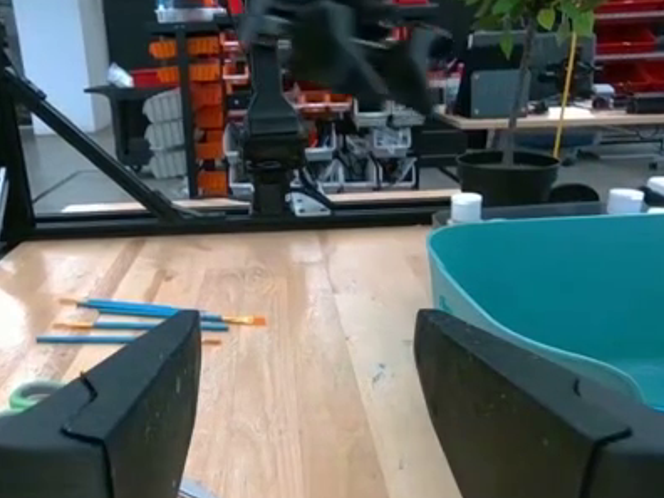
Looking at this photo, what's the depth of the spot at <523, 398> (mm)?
75 millimeters
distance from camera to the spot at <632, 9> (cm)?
379 centimeters
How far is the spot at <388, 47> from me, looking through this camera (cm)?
43 centimeters
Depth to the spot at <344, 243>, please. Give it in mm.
699 millimeters
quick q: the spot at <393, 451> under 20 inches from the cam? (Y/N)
Y
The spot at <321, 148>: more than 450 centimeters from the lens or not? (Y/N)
N
